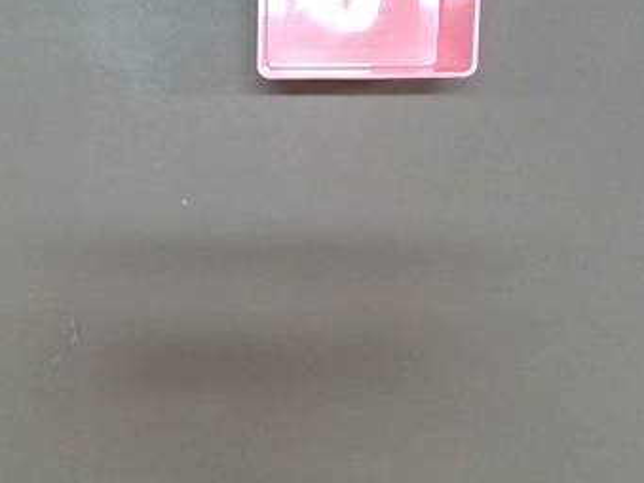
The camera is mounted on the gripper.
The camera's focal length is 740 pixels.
What distance is the point at (473, 377) from the camera at?
a) 280 mm
b) 1346 mm
c) 614 mm
d) 128 mm
c)
Please tell me the depth of the point at (358, 255) as seen from the camera.
a) 344 mm
b) 585 mm
c) 202 mm
b)
How far apart, point to point, are the point at (473, 377) and the point at (458, 198)?
a) 74 mm
b) 146 mm
b)
